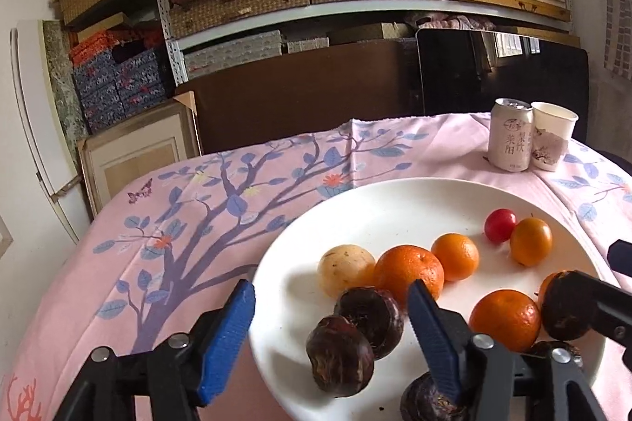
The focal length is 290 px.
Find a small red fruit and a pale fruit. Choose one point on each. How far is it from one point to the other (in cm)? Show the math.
Small red fruit: pixel (500, 225), depth ≈ 21.0 cm
Pale fruit: pixel (346, 271), depth ≈ 18.6 cm
Difference in the image plane ≈ 13.4 cm
Depth difference = 21.0 − 18.6 = 2.4 cm
Distance = √(difference in the image plane² + depth difference²) = √(13.4² + 2.4²) = 13.6 cm
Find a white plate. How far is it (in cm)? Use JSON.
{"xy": [381, 205], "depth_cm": 26.9}
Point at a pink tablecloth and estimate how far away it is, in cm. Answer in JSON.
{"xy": [186, 242], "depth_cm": 29.5}
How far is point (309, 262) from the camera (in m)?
0.228
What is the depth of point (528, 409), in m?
0.054
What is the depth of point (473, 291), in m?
0.188
